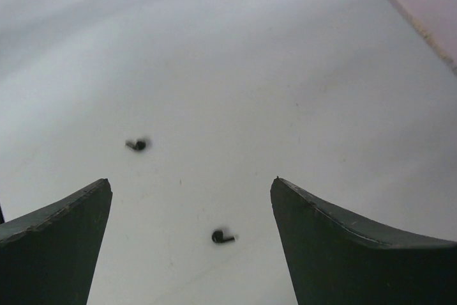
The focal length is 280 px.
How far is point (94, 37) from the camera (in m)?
0.462
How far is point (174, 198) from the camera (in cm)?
38.1
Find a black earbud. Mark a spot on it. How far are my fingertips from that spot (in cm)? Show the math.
Where the fingertips would meet: at (190, 184), depth ≈ 14.9 cm
Black earbud: at (218, 239), depth ≈ 35.9 cm
Ahead = object depth − fingertip depth = 35.9 − 14.9 = 21.0 cm
Right of the fingertips ≈ 3.5 cm
Down from the fingertips ≈ 9.6 cm
Straight-line distance = √(ahead² + right² + down²) = √(21.0² + 3.5² + 9.6²) = 23.4 cm
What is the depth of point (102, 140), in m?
0.408
